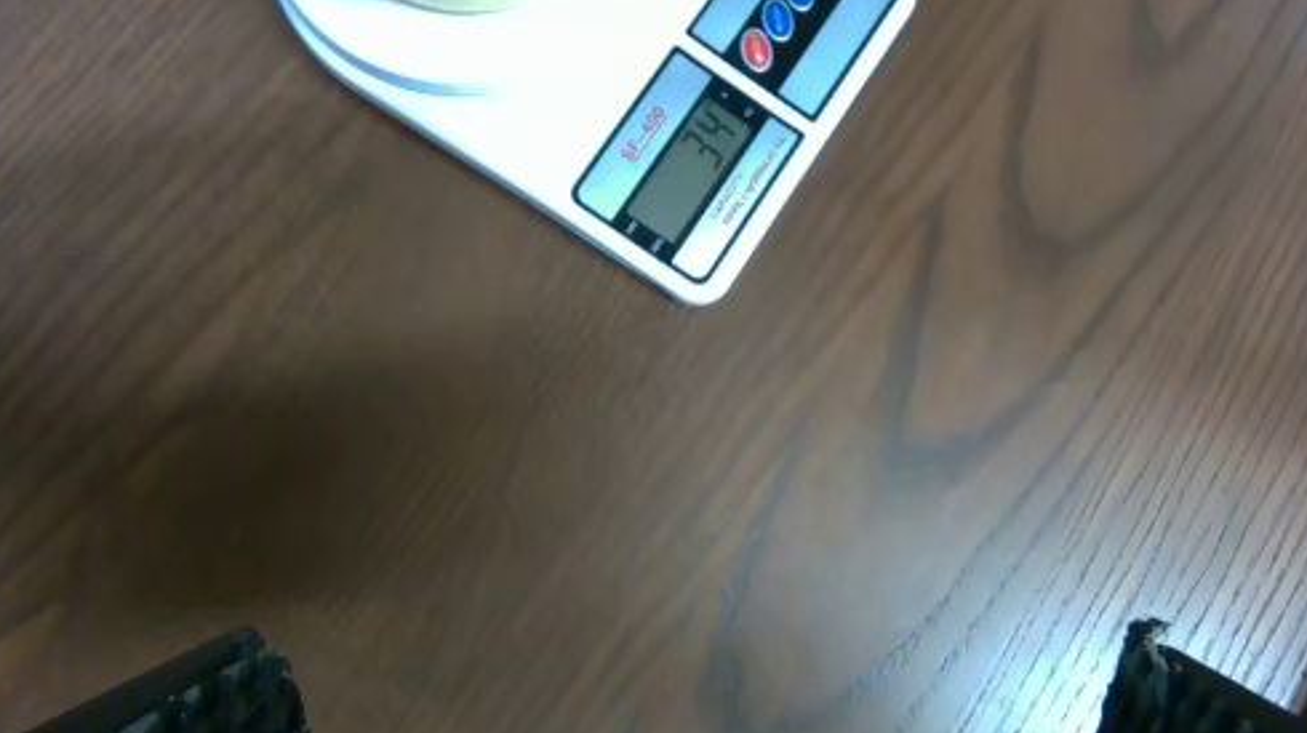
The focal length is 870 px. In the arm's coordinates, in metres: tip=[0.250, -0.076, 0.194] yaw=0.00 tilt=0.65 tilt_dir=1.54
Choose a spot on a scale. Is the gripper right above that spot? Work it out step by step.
Scale: at (641, 97)
Spot straight below the gripper: (687, 603)
Gap right in the image: about -0.019 m
Gap up in the image: about 0.172 m
Image right, in the arm's axes = (cos(yaw), sin(yaw)) = (cos(0.00), sin(0.00)) = (1.000, 0.000)
Image up, in the arm's axes = (-sin(yaw), cos(yaw)) = (0.000, 1.000)
Move = gap right * image right + gap up * image up = -0.019 * (1.000, 0.000) + 0.172 * (0.000, 1.000) = (-0.019, 0.172) m
New position = tip + move = (0.250, -0.076) + (-0.019, 0.172) = (0.231, 0.096) m
Distance to move = sqrt((-0.019)^2 + 0.172^2) = 0.173 m
Lined up (within 0.02 m)? 0.173 >= 0.02, so no
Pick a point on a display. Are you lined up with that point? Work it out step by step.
Display: at (708, 145)
Spot straight below the gripper: (687, 603)
Gap right in the image: about 0.004 m
Gap up in the image: about 0.157 m
Image right, in the arm's axes = (cos(yaw), sin(yaw)) = (cos(0.00), sin(0.00)) = (1.000, 0.000)
Image up, in the arm's axes = (-sin(yaw), cos(yaw)) = (0.000, 1.000)
Move = gap right * image right + gap up * image up = 0.004 * (1.000, 0.000) + 0.157 * (0.000, 1.000) = (0.004, 0.157) m
New position = tip + move = (0.250, -0.076) + (0.004, 0.157) = (0.254, 0.081) m
Distance to move = sqrt(0.004^2 + 0.157^2) = 0.157 m
Lined up (within 0.02 m)? 0.157 >= 0.02, so no
